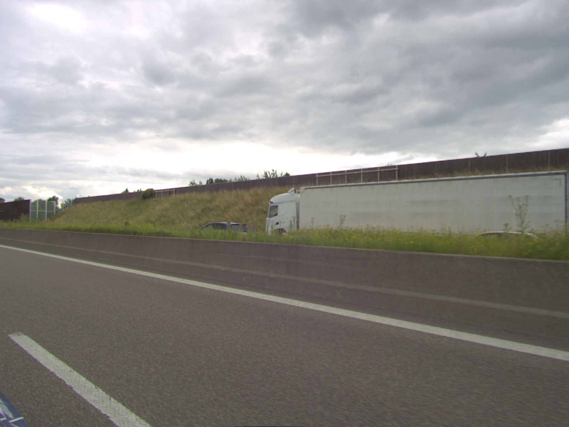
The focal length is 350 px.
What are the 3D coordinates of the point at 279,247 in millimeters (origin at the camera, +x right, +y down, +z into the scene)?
(-114, 683, 7367)

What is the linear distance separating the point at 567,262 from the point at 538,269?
1.01ft

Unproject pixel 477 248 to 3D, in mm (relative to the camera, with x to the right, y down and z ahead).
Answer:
(2984, 523, 5642)

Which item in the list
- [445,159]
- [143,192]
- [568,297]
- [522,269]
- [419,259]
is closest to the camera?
[568,297]

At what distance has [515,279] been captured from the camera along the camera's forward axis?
4814 mm

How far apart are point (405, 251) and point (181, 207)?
180 ft

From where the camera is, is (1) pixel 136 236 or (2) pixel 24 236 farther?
(2) pixel 24 236

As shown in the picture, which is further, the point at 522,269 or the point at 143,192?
the point at 143,192

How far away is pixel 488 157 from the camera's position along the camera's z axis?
1323 inches

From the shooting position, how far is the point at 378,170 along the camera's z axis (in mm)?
39892

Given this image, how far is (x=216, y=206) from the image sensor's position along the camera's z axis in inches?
2004

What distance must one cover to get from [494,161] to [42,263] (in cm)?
3537

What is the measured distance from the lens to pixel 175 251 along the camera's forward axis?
9661mm

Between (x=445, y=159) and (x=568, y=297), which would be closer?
(x=568, y=297)

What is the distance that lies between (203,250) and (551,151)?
33.2 metres

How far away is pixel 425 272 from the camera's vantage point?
5.48 metres

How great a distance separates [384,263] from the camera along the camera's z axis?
19.3ft

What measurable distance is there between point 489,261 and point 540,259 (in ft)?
1.82

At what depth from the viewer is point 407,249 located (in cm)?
622

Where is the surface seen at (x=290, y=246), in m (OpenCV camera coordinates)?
(0.12, 0.64, 7.22)

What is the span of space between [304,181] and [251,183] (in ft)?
31.5

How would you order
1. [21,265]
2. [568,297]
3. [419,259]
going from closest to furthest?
[568,297] < [419,259] < [21,265]

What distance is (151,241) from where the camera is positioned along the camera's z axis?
10533 millimetres
